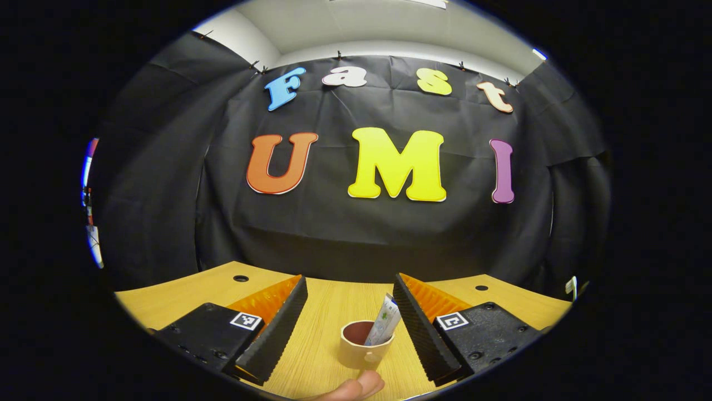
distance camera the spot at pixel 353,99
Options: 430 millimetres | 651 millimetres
651 millimetres
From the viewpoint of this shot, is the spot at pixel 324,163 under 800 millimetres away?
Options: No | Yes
Yes
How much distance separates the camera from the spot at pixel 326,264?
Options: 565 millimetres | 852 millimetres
565 millimetres
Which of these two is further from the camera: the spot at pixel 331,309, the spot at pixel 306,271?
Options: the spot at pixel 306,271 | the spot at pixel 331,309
the spot at pixel 306,271
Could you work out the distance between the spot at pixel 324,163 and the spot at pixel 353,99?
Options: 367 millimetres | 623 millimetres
367 millimetres
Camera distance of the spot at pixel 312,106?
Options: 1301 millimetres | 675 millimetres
675 millimetres
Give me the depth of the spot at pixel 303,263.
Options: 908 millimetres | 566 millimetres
566 millimetres
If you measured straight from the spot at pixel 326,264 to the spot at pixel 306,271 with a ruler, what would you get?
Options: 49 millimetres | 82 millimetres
82 millimetres
